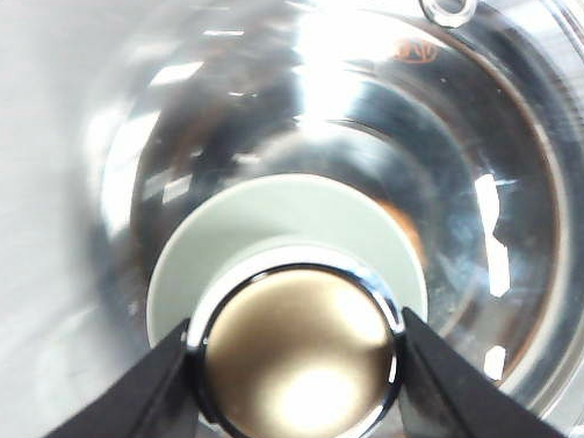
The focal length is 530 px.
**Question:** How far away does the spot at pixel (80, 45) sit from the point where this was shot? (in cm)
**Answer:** It's about 36 centimetres away.

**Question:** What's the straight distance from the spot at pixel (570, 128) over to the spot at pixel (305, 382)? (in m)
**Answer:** Straight line: 0.13 metres.

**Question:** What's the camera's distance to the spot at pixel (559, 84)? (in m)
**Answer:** It's about 0.17 metres away.

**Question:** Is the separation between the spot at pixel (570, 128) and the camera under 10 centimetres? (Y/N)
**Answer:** N.

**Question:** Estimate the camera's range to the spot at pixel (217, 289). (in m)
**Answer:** It's 0.11 metres away.

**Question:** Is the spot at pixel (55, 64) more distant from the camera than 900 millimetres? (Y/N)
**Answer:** N.

